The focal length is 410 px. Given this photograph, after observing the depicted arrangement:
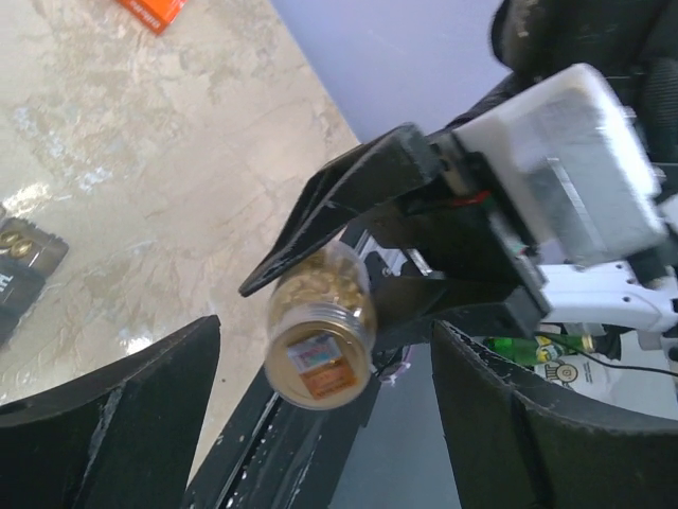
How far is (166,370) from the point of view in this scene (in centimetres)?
10.1

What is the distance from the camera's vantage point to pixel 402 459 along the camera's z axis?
0.54 meters

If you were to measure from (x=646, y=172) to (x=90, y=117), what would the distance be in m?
0.39

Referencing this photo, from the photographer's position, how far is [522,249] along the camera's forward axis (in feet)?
0.55

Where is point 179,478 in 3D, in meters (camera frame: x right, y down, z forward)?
(-0.045, 0.059, 0.110)

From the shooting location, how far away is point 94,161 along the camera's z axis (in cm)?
33.5

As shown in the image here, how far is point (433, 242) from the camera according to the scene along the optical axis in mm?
196

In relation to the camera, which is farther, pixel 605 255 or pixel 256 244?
pixel 256 244

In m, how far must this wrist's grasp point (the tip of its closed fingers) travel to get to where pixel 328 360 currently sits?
0.01

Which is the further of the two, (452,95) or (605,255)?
(452,95)

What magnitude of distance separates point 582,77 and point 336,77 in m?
0.59

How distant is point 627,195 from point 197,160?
15.25 inches

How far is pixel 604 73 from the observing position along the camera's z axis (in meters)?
0.18

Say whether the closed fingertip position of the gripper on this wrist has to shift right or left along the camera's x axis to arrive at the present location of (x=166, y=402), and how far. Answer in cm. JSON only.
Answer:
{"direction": "left", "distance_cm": 3.6}

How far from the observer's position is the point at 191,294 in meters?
0.37

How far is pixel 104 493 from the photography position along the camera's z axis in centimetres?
7.5

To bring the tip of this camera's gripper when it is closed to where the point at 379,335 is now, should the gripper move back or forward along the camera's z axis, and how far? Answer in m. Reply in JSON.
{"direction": "forward", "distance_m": 0.057}

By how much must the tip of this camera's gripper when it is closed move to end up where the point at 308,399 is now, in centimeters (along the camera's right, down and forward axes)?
(-0.6, 3.0, 1.1)

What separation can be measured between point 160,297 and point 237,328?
0.269ft

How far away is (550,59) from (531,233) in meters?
0.08

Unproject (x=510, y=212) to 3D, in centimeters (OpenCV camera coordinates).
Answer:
(6.5, -1.8, 16.4)

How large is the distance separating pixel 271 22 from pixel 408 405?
55.8 cm

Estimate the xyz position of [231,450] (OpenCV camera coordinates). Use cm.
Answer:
(-10.3, 17.3, 37.0)

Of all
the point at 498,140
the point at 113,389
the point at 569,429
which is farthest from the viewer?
the point at 498,140

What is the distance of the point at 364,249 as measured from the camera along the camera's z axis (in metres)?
0.59

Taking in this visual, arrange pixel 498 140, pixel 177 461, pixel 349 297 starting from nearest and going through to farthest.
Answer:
pixel 177 461 < pixel 498 140 < pixel 349 297

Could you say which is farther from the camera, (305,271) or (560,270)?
(560,270)
